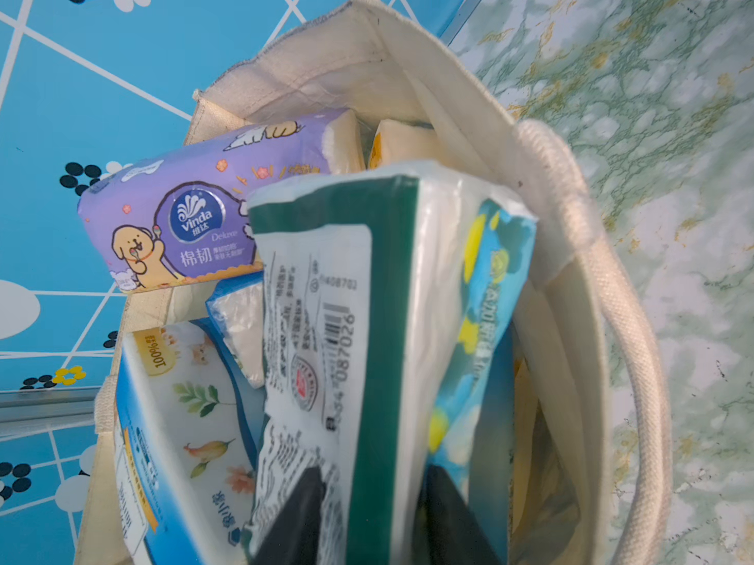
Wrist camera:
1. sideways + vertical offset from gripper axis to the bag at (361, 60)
Left by 2 millimeters, up by 104 millimeters
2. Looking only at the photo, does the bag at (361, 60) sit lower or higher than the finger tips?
Higher
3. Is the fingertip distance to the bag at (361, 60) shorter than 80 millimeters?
No
